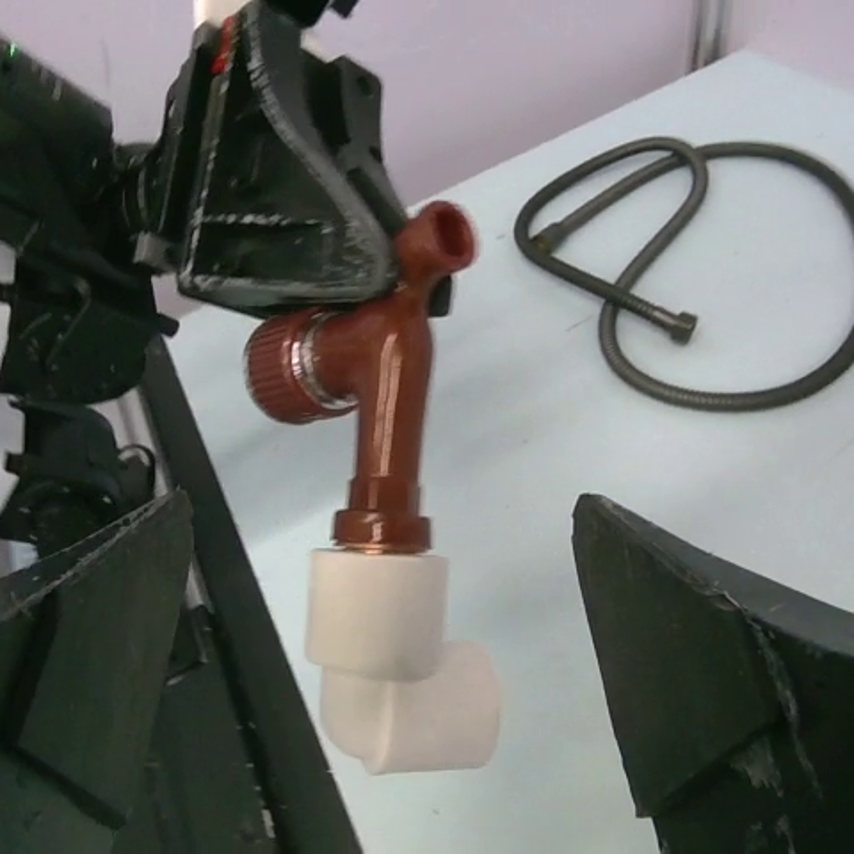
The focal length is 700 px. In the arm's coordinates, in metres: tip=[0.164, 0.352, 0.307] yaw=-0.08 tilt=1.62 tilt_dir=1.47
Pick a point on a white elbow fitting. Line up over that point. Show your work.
White elbow fitting: pixel (408, 698)
Going straight down, the gripper lands at: (416, 589)
Error right in the picture ≈ -0.007 m
Error up in the picture ≈ -0.021 m
Picture right, in the arm's axes = (cos(yaw), sin(yaw)) = (cos(-0.08), sin(-0.08)) = (0.997, -0.080)
Picture up, in the arm's axes = (-sin(yaw), cos(yaw)) = (0.080, 0.997)
Move = error right × picture right + error up × picture up = -0.007 × (0.997, -0.080) + (-0.021) × (0.080, 0.997) = (-0.009, -0.020) m
Target = tip + move = (0.164, 0.352) + (-0.009, -0.020) = (0.155, 0.332) m
Length of the move = √((-0.009)² + (-0.020)²) = 0.022 m
Lined up before the move (within 0.02 m)? 0.022 ≥ 0.02, so no
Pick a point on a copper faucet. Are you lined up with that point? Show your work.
Copper faucet: pixel (317, 365)
Going straight down, the gripper lands at: (416, 589)
Error right in the picture ≈ -0.022 m
Error up in the picture ≈ 0.064 m
Picture right, in the arm's axes = (cos(yaw), sin(yaw)) = (cos(-0.08), sin(-0.08)) = (0.997, -0.080)
Picture up, in the arm's axes = (-sin(yaw), cos(yaw)) = (0.080, 0.997)
Move = error right × picture right + error up × picture up = -0.022 × (0.997, -0.080) + 0.064 × (0.080, 0.997) = (-0.017, 0.066) m
Target = tip + move = (0.164, 0.352) + (-0.017, 0.066) = (0.147, 0.418) m
Length of the move = √((-0.017)² + 0.066²) = 0.068 m
Lined up (within 0.02 m)? 0.068 ≥ 0.02, so no
